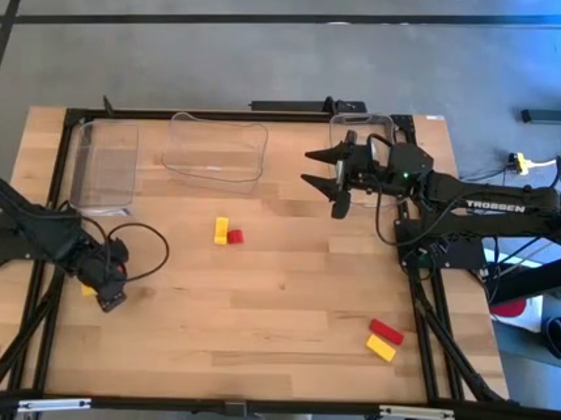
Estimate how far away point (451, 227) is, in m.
0.890
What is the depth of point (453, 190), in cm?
78.2
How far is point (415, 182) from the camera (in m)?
0.781
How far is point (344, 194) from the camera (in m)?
0.795
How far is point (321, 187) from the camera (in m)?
0.849
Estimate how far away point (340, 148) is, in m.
0.844
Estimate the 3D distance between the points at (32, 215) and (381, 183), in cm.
65.3
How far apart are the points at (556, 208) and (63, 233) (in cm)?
85.9
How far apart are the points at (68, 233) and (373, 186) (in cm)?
58.6
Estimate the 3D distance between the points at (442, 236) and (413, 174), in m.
0.236
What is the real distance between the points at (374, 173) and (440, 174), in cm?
12.3
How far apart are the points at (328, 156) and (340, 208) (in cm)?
13.1
